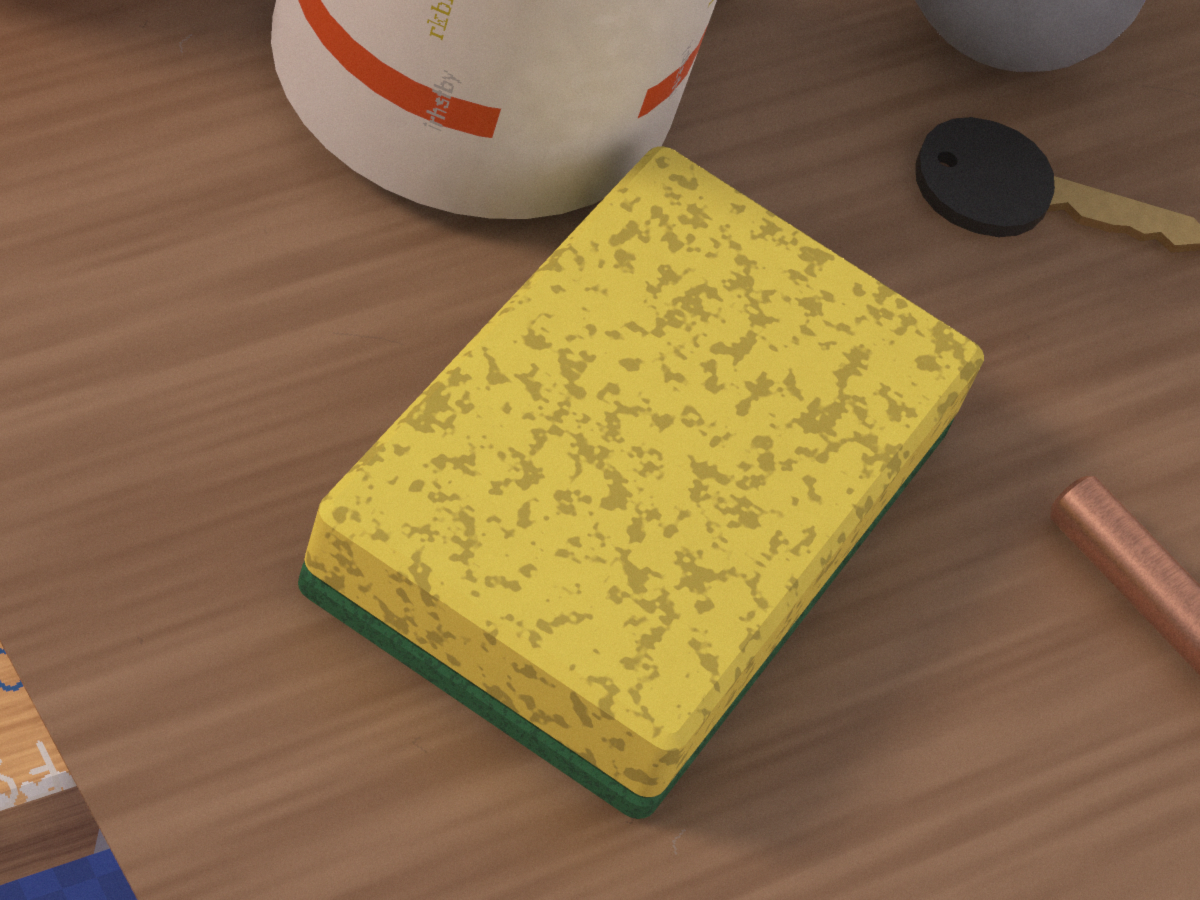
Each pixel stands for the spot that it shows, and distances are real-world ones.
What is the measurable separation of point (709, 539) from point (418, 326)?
0.251ft

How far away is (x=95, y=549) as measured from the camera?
0.589m

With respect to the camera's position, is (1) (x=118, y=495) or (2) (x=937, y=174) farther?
(2) (x=937, y=174)

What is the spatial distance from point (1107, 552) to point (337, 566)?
14.0 centimetres

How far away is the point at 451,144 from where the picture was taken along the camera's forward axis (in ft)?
2.061

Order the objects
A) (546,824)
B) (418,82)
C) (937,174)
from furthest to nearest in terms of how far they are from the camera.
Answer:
(937,174), (418,82), (546,824)

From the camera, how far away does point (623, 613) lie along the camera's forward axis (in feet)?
1.886

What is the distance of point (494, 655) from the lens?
57.2 cm

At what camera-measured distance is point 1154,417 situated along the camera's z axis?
0.659 m

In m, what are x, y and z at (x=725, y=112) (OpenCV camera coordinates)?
(0.024, -0.065, 0.681)

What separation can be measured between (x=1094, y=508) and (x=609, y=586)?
0.101m

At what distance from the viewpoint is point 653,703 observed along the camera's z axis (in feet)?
1.857

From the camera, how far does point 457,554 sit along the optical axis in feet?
1.885

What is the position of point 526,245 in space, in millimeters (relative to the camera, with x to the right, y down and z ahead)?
(-13, -37, 649)

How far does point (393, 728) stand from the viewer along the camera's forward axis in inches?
22.88

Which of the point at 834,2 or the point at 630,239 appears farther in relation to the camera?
the point at 834,2

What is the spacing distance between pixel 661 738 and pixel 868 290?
0.106 meters

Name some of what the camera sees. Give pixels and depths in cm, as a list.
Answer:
- key (1026, 188): 68.2 cm
